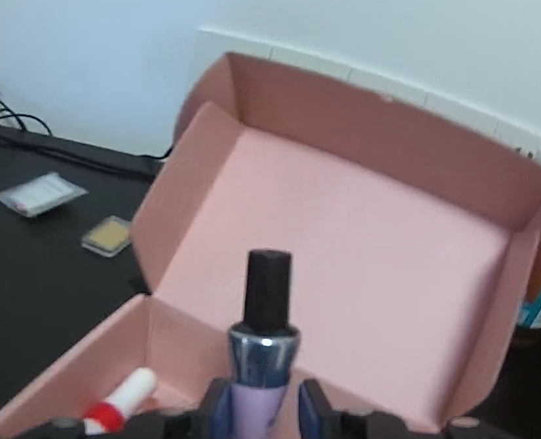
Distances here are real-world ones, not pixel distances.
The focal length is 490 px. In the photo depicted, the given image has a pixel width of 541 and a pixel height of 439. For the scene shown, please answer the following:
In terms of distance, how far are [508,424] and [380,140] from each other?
0.232m

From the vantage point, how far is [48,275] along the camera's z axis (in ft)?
1.101

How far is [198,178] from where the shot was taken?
0.250 meters

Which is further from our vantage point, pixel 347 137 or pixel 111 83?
pixel 111 83

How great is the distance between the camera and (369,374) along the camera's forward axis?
22.2 centimetres

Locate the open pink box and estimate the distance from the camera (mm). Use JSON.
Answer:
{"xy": [355, 223], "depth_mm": 248}

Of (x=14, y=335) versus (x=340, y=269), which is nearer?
(x=340, y=269)

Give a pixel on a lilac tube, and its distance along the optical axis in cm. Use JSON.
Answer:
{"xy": [257, 419], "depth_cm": 12.4}

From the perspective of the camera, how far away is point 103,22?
51.4 centimetres

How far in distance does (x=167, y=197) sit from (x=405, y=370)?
142 mm

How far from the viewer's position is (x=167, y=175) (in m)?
0.222

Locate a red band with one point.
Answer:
[106, 418]

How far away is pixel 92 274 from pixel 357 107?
0.771ft

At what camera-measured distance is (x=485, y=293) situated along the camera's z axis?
0.225 metres

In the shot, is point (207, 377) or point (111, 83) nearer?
point (207, 377)

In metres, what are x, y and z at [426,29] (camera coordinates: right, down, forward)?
(0.163, -0.204, 0.465)

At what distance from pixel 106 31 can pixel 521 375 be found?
1.838 feet

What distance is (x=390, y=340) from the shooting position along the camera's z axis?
226 mm

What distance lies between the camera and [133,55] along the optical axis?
1.728ft

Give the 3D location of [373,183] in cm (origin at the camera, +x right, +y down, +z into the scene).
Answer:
(5.4, -2.0, 25.4)
